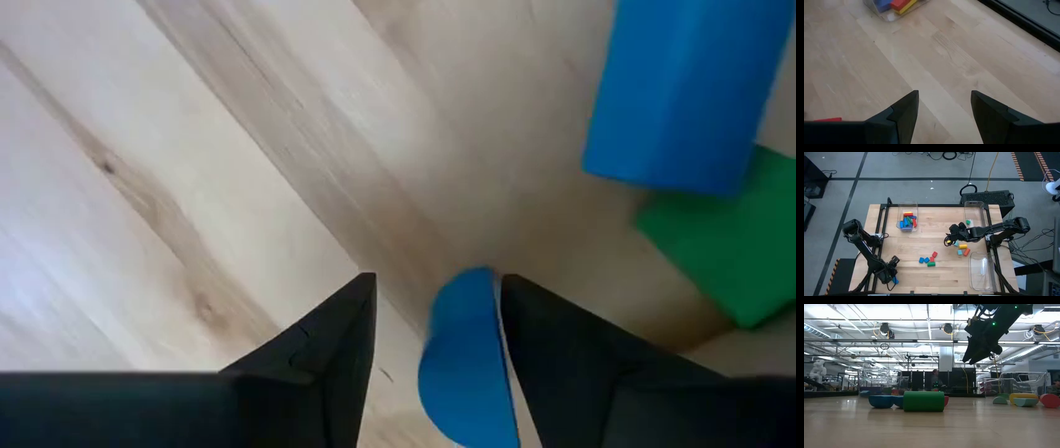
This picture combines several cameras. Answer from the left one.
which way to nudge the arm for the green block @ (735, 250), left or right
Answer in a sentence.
To bring the tool in line with the green block @ (735, 250), nudge it right.
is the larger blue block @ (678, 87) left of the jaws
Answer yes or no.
No.
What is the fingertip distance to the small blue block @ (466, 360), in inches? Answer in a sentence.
The small blue block @ (466, 360) lies roughly 0.8 in from the fingertips.
